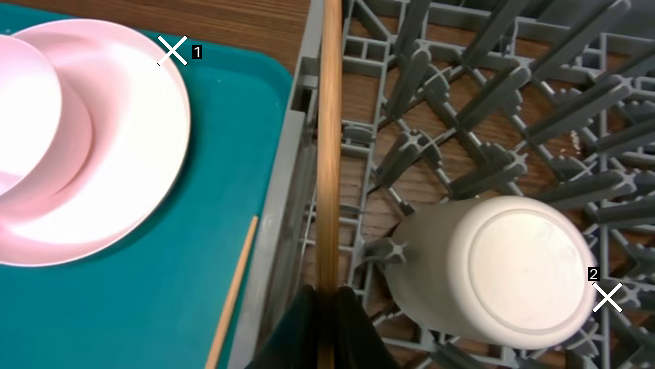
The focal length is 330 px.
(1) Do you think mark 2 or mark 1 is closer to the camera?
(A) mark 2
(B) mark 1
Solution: (A)
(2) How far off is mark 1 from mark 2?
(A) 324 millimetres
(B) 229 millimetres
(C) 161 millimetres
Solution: (A)
